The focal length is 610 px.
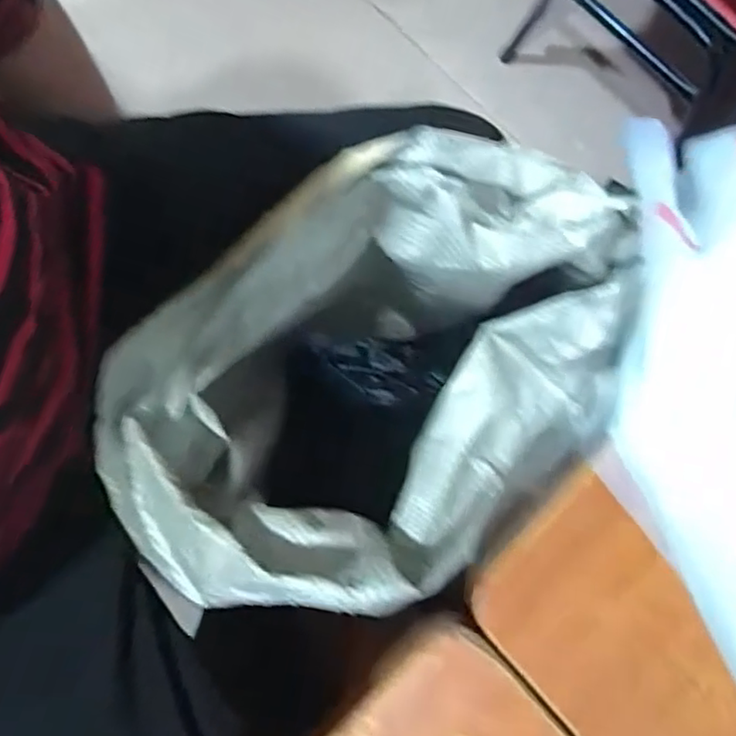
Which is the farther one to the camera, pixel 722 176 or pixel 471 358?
pixel 471 358

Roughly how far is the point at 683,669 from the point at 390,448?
403 mm

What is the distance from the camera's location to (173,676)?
16.76 inches

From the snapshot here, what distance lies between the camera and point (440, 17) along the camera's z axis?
101.8cm

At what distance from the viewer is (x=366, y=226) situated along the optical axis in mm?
389

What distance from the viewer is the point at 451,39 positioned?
3.305 feet

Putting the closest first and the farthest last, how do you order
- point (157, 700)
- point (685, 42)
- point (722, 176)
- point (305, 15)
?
point (722, 176), point (157, 700), point (685, 42), point (305, 15)

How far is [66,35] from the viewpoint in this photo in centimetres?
41.1

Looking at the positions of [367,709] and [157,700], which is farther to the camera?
[157,700]

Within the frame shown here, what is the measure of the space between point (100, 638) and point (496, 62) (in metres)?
0.987

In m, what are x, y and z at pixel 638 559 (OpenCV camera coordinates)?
(0.127, 0.087, 0.289)

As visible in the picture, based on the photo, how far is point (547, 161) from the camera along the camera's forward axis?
15.95 inches

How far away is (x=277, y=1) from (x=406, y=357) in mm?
774

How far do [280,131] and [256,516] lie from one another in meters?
0.271

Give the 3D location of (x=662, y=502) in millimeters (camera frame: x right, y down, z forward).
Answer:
(139, 61, 286)

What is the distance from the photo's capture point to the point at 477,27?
1.004 m

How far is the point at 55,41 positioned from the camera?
1.333 feet

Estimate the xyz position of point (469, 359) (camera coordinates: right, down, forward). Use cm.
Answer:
(7.5, -0.8, 43.8)

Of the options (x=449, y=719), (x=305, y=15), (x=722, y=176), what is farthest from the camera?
(x=305, y=15)

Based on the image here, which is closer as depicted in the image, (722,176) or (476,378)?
(722,176)

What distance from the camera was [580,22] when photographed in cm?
89.3

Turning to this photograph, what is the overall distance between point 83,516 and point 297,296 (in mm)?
212

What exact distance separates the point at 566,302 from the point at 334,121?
21.9 cm
